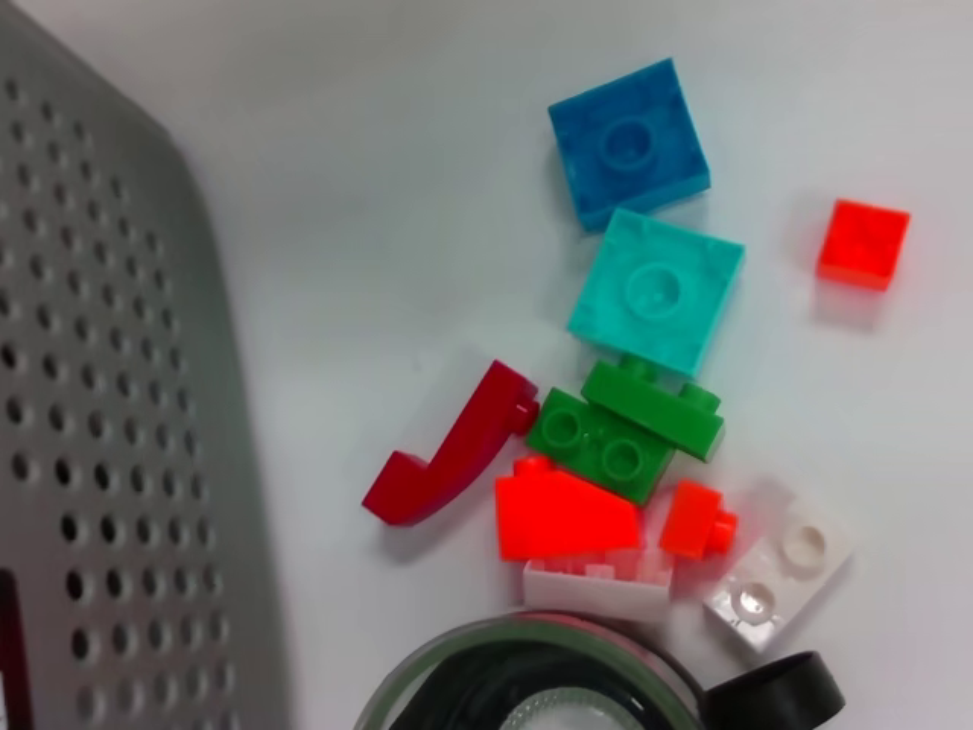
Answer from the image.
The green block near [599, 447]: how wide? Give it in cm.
1.6cm
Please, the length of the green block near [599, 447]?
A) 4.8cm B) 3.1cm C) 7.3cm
B) 3.1cm
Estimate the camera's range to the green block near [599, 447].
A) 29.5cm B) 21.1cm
B) 21.1cm
